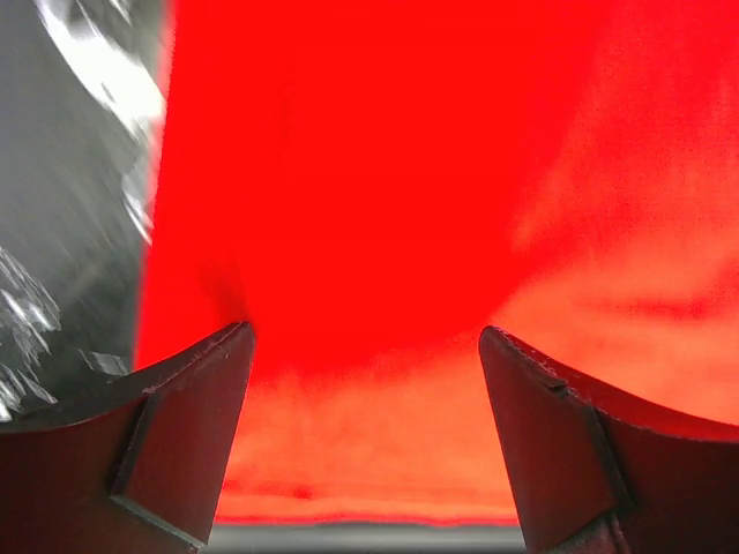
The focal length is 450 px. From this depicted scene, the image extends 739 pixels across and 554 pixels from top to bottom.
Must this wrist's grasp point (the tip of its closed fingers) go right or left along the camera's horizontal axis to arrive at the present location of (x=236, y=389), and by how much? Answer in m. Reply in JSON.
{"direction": "left", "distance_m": 0.038}

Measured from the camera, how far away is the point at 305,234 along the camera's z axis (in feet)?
0.461

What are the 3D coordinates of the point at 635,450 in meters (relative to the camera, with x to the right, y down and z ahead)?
(0.039, 0.025, 0.065)

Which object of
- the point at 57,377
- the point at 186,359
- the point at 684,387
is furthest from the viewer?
the point at 684,387

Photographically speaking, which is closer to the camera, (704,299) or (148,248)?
(148,248)

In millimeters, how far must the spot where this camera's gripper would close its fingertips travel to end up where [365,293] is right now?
15

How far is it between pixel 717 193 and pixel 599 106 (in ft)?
0.170

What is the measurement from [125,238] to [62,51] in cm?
5.1

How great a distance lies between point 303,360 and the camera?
16.3 cm

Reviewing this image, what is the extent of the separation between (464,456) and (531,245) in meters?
0.099

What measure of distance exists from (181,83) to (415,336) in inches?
4.23

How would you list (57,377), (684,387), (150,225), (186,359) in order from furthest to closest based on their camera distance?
(684,387), (57,377), (150,225), (186,359)

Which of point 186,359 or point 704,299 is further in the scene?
point 704,299

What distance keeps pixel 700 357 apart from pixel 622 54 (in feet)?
0.398

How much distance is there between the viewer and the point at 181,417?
95 mm

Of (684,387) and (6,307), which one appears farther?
(684,387)

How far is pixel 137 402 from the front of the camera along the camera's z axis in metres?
0.081

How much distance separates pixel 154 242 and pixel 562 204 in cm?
12.9

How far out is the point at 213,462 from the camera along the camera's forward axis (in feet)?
0.379

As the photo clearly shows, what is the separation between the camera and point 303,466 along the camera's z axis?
18.9cm

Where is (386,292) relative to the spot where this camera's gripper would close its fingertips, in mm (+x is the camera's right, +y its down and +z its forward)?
(7, -15, 4)

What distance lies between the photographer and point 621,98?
128 millimetres

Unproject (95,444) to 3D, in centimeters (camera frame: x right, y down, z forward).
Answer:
(-4.1, 2.4, 6.6)

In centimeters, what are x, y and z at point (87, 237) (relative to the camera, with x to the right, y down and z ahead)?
(-8.6, -1.3, 13.4)

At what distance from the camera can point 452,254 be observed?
14.8cm

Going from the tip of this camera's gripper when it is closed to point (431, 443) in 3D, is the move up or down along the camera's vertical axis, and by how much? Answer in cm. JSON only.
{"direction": "down", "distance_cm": 4.9}

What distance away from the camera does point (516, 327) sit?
16.4cm
